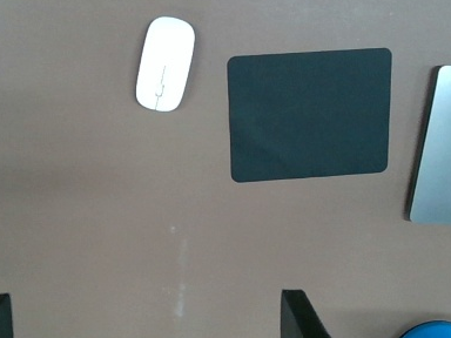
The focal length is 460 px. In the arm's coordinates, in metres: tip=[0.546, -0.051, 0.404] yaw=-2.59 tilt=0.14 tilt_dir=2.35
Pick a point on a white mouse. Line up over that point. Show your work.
White mouse: at (169, 40)
Spot straight below the gripper: (157, 104)
Error right in the image ≈ 0.017 m
Error up in the image ≈ 0.077 m
Image right, in the arm's axes = (cos(yaw), sin(yaw)) = (cos(-2.59), sin(-2.59)) = (-0.852, -0.524)
Image up, in the arm's axes = (-sin(yaw), cos(yaw)) = (0.524, -0.852)
Move = error right * image right + error up * image up = 0.017 * (-0.852, -0.524) + 0.077 * (0.524, -0.852) = (0.026, -0.075) m
New position = tip + move = (0.546, -0.051) + (0.026, -0.075) = (0.572, -0.126) m
Distance to move = sqrt(0.026^2 + (-0.075)^2) = 0.079 m
Lined up before moving (within 0.02 m)? 0.079 >= 0.02, so no
